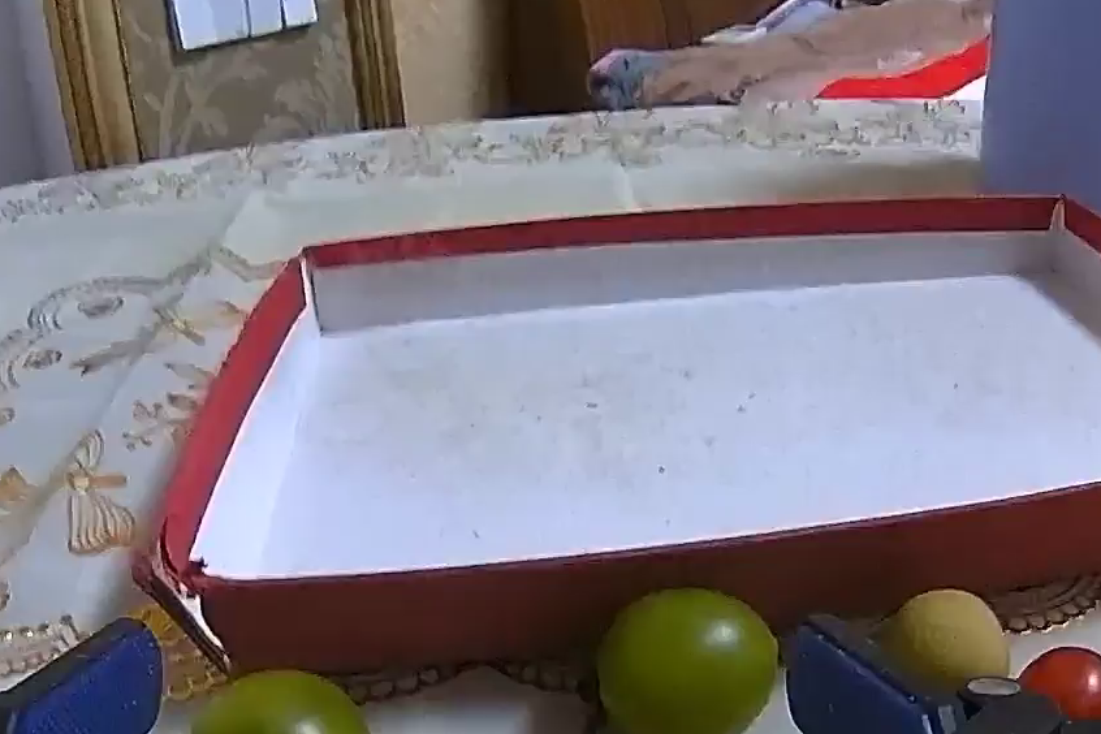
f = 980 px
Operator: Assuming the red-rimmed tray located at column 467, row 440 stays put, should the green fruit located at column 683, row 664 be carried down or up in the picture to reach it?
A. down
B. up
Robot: B.
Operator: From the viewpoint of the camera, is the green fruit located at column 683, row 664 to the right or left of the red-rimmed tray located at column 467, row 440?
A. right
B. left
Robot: A.
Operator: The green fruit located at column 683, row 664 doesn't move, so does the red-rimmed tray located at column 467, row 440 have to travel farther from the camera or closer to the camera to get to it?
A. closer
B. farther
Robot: A.
